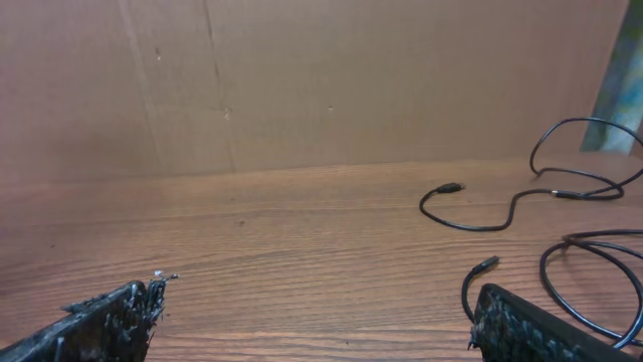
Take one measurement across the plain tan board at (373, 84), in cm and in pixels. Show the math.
Physical size: about 65.1 cm
Edge pixels: (223, 84), (598, 84)
Apparent size = 598 - 223 = 375 px
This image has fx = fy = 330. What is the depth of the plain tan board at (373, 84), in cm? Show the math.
Depth = focal length * physical size / apparent size = 330 * 65.1 / 375 = 57.3 cm
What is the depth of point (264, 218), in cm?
48.0
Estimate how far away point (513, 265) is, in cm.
35.4
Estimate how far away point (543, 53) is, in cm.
53.8
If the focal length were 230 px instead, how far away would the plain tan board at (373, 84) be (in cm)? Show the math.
Depth = focal length * physical size / apparent size = 230 * 65.1 / 375 = 39.9 cm
